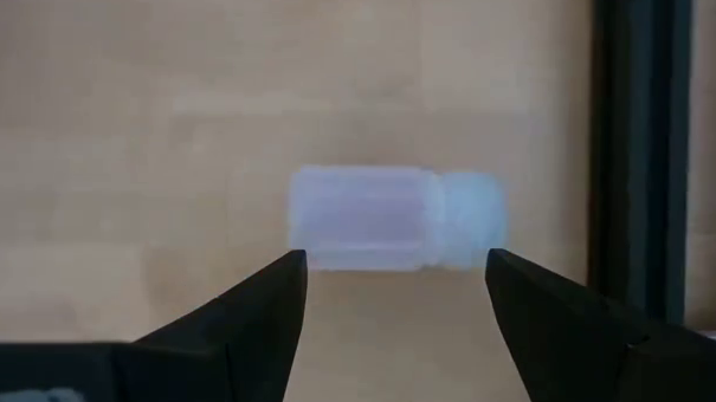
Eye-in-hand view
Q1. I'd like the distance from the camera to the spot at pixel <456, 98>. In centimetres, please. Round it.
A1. 14

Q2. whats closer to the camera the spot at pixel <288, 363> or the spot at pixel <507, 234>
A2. spot at pixel <288, 363>

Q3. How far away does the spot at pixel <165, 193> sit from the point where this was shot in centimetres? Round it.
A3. 14

